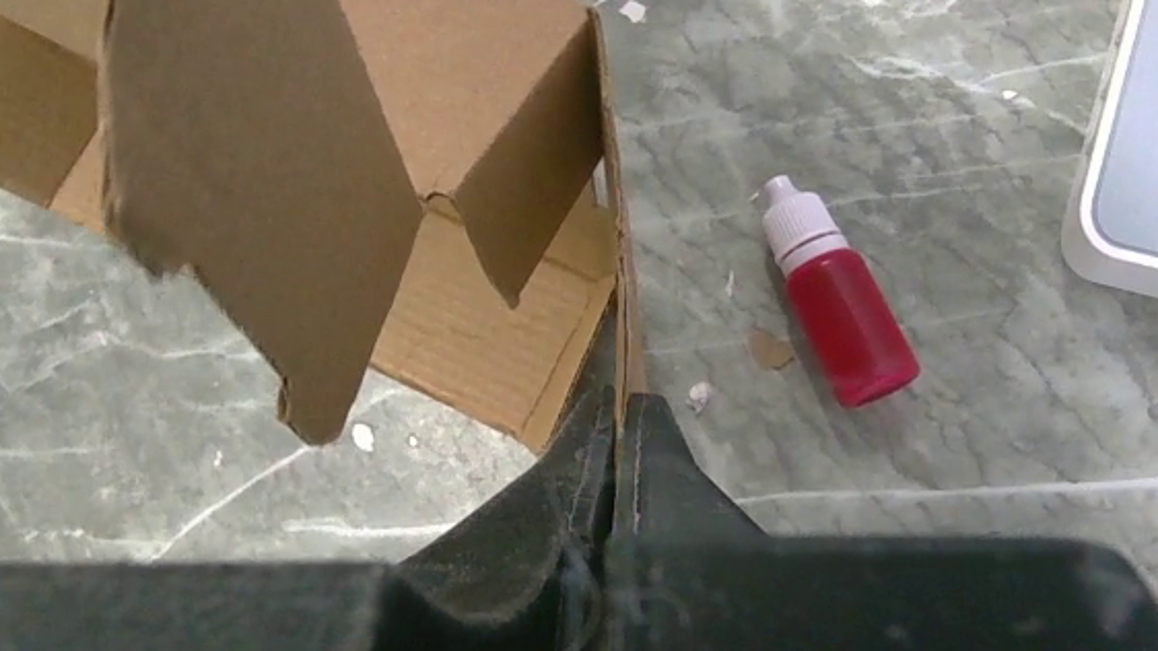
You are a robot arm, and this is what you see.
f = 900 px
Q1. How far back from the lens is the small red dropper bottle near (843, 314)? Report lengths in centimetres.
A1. Somewhere near 20.6 centimetres.

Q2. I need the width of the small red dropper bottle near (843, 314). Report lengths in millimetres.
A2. Maybe 20 millimetres.

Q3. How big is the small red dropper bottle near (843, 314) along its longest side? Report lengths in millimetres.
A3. My estimate is 60 millimetres.

